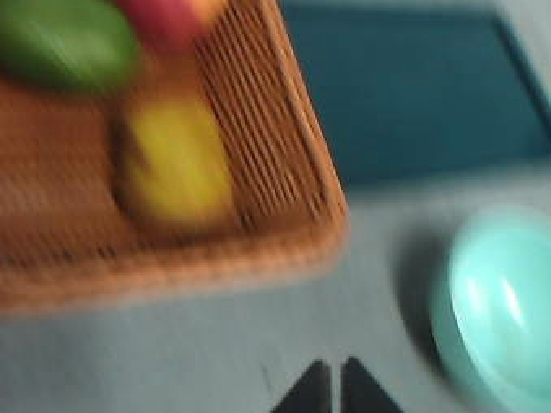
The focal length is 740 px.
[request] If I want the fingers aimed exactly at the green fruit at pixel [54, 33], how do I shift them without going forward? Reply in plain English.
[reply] About 5.4 inches left and 0.9 inches up.
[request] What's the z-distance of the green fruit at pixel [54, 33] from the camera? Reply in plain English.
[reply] 14.1 inches, roughly.
